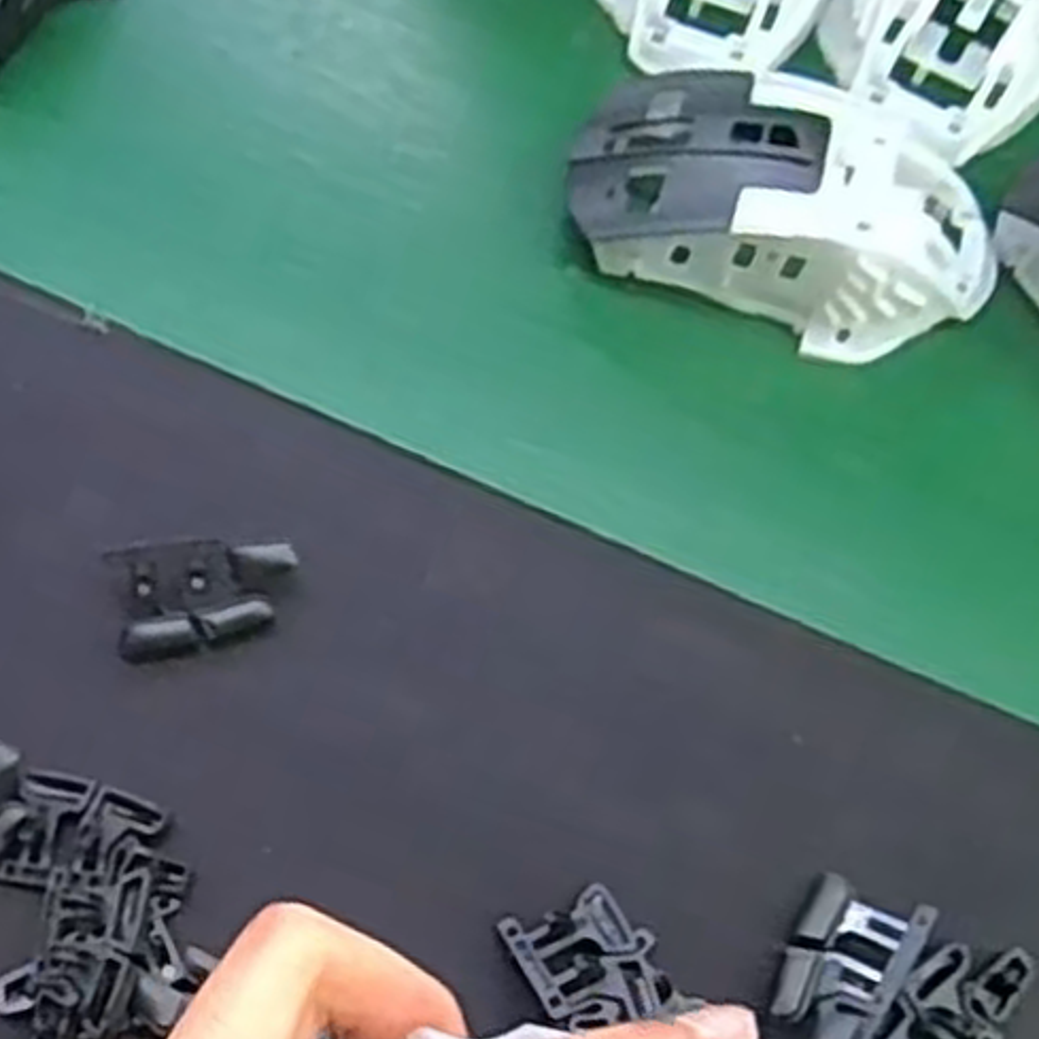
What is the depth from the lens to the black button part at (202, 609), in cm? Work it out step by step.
Edge pixels: (116, 591), (299, 566)
Physical span across the view ≈ 4.4 cm
Span in the image = √((299 − 116)² + (591 − 566)²) = 185 px
Focal length ≈ 1420 px
Depth = focal length × physical span / span in the image = 1420 × 4.4 / 185 = 33.8 cm
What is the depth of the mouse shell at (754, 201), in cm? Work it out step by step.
Edge pixels: (580, 133), (990, 298)
Physical span across the view ≈ 11.7 cm
Span in the image = √((990 − 580)² + (298 − 133)²) = 442 px
Depth = focal length × physical span / span in the image = 1420 × 11.7 / 442 = 37.6 cm
